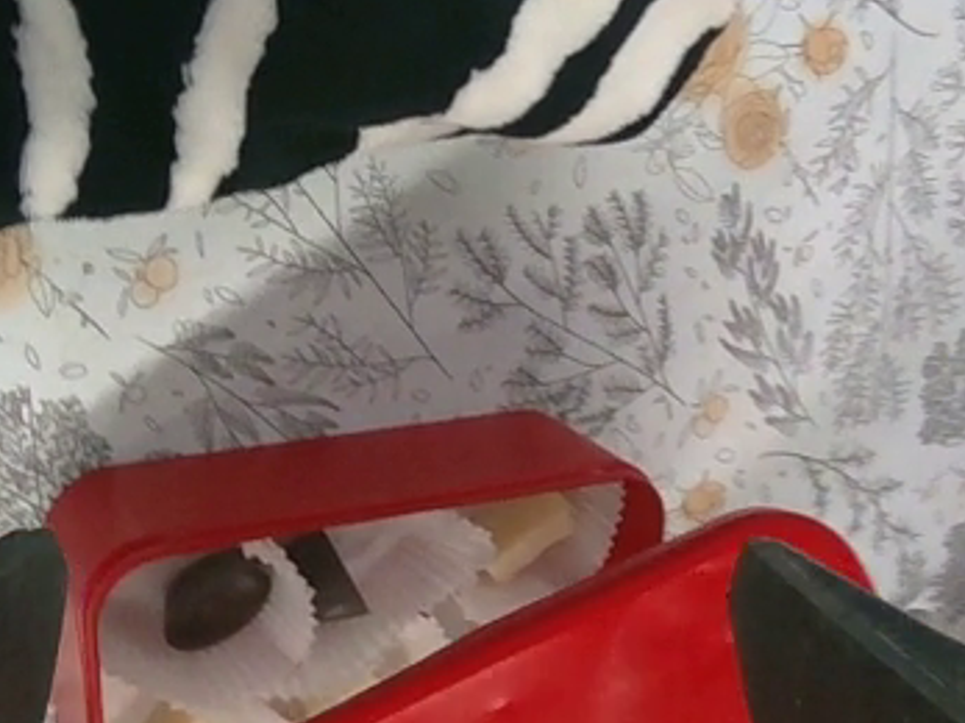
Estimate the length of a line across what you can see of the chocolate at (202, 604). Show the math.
Actual span ~ 3.5 cm
Endpoints: (165, 623), (270, 571)
Span in pixels = sqrt((270 - 165)**2 + (623 - 571)**2) = 117 px
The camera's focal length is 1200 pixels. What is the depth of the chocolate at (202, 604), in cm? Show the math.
Depth = focal length * actual span / span in pixels = 1200 * 3.5 / 117 = 35.9 cm
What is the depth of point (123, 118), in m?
0.250
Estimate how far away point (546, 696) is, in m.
0.254
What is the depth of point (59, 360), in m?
0.339
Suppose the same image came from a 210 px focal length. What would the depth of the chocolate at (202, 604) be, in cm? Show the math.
Depth = focal length * actual span / span in pixels = 210 * 3.5 / 117 = 6.3 cm
